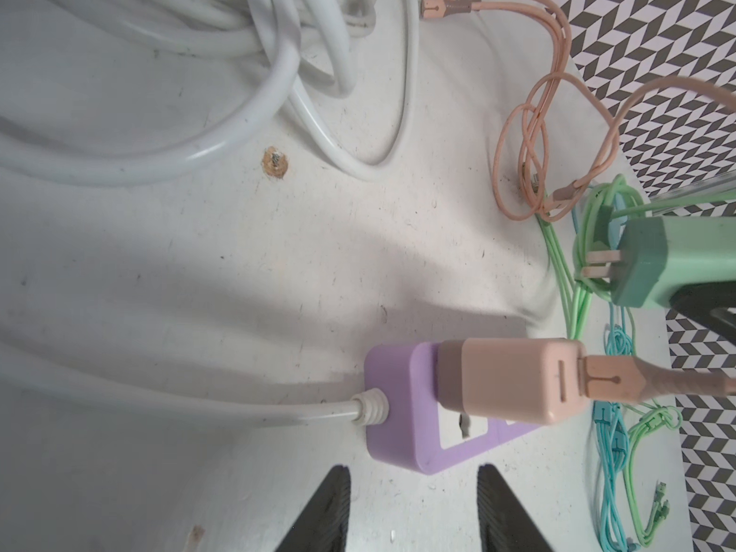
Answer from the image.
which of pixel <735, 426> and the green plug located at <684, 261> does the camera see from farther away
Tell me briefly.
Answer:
Pixel <735, 426>, I'd say.
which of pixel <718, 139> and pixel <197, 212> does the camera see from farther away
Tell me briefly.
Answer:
Pixel <718, 139>, I'd say.
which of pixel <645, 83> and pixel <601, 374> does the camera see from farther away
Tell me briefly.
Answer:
Pixel <645, 83>, I'd say.
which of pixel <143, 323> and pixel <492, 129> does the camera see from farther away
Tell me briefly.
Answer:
Pixel <492, 129>, I'd say.
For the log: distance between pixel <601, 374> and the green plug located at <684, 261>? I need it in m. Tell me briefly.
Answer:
It's about 0.075 m.
